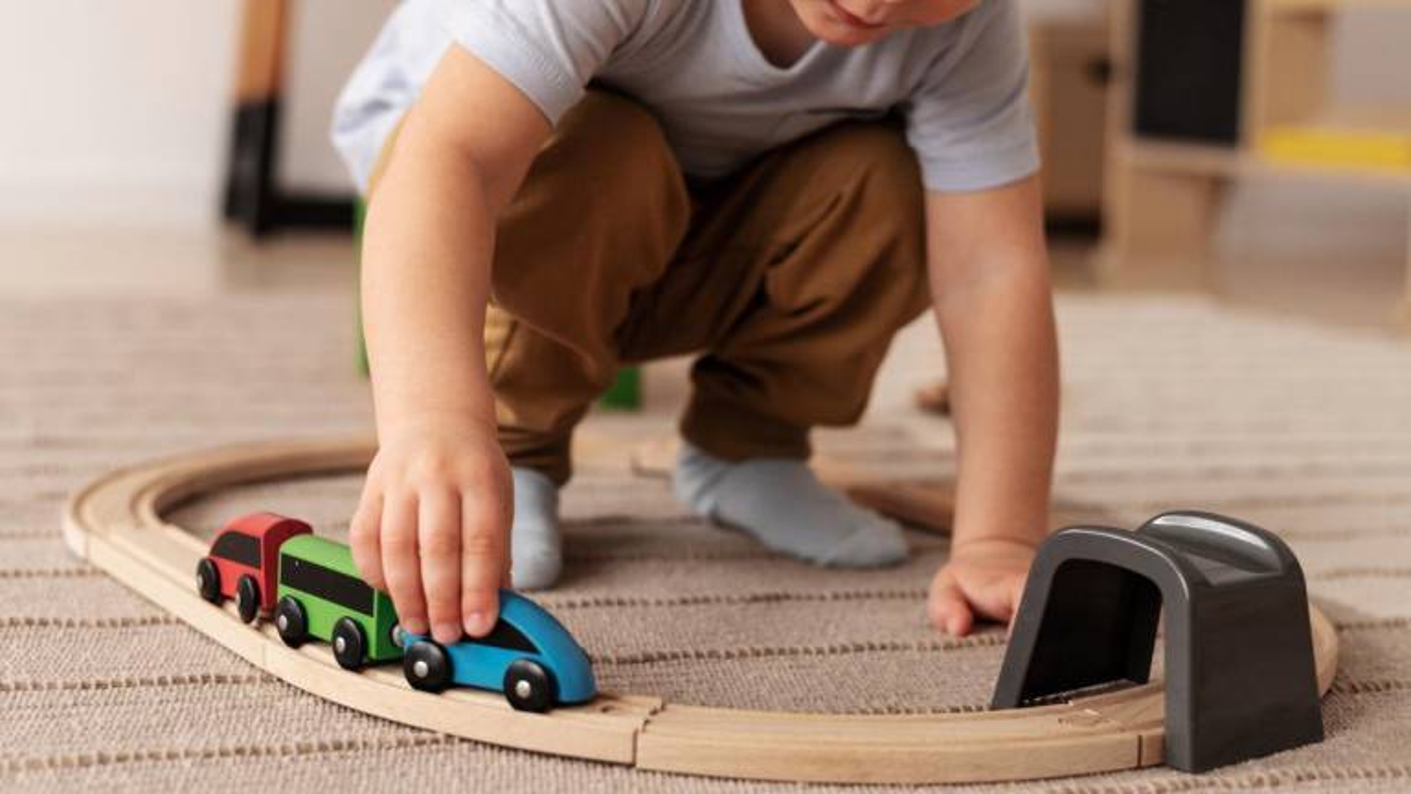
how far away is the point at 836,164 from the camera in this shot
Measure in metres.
approx. 1.49m
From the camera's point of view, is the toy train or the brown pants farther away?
the brown pants
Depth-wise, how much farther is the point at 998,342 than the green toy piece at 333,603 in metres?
approx. 0.20m
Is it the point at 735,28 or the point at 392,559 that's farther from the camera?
the point at 735,28
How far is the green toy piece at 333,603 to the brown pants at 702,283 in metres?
approx. 0.42m
